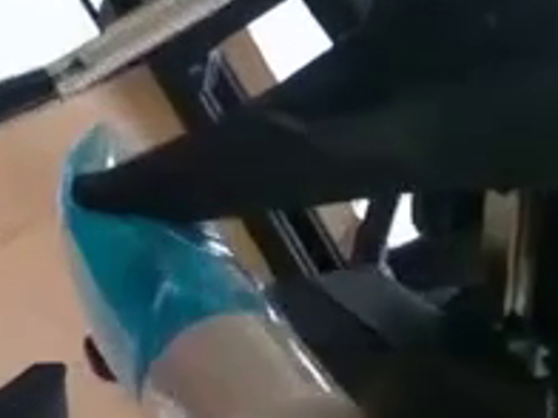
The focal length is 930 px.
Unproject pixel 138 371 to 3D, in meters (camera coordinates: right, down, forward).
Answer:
(-0.019, 0.022, 0.121)

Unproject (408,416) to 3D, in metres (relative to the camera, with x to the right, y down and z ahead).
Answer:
(0.013, 0.021, 0.095)

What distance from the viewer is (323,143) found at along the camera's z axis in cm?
14.6

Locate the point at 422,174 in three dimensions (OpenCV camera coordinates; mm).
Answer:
(22, -5, 153)

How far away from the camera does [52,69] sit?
0.509m

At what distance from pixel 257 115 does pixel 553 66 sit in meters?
0.046

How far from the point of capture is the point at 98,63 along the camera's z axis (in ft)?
1.724

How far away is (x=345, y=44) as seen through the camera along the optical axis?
0.171 metres

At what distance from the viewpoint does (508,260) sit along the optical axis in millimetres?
179

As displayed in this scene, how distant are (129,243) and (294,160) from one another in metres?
0.029

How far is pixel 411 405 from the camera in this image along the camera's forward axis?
9.5 cm

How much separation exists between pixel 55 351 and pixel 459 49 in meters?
0.302

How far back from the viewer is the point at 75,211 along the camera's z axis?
0.147 metres

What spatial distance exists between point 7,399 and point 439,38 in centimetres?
10.3

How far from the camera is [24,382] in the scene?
0.312ft

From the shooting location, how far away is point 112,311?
13.1 centimetres
